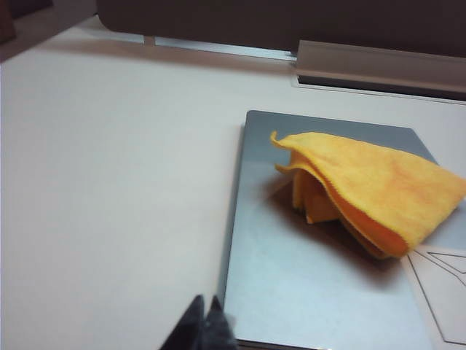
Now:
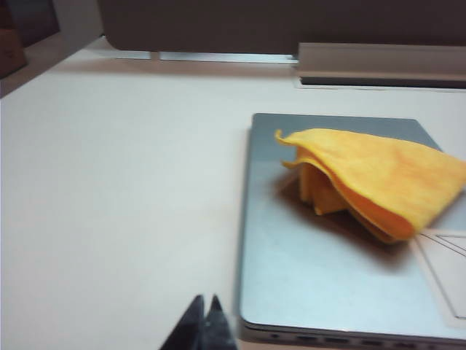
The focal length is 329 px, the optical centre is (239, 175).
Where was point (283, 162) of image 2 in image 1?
[276, 166]
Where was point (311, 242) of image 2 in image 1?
[300, 252]
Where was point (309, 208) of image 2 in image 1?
[300, 216]
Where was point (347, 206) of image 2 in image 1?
[340, 217]
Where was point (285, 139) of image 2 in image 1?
[279, 142]
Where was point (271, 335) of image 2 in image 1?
out of view
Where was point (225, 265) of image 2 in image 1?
[209, 270]
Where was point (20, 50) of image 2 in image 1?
[8, 22]
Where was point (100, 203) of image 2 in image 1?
[81, 195]
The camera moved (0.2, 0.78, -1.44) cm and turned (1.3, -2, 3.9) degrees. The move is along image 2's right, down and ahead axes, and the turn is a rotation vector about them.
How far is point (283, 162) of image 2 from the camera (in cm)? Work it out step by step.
Same point in image 1: (276, 166)
Lens distortion: small
With the camera's turn undone = (276, 166) rotated by (-1.3, 2, -3.9) degrees = (287, 171)
Shift in y = 171 - 162 = 9 px, too small to triangulate
Depth: about 31.6 cm
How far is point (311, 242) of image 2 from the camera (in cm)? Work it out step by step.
Same point in image 1: (300, 252)
Lens distortion: small
With the camera's turn undone = (300, 252) rotated by (-1.3, 2, -3.9) degrees = (318, 256)
Shift in y = 256 - 242 = 14 px
Pixels from centre = 256 - 175 = 81 px
Depth = (focal length * move down - pixels from centre * move ahead) / shift = (329 * 0.78 - 81 * (-1.44)) / 14 = (256.62 - (-116.64)) / 14 = 373.26 / 14 = 26.7 cm
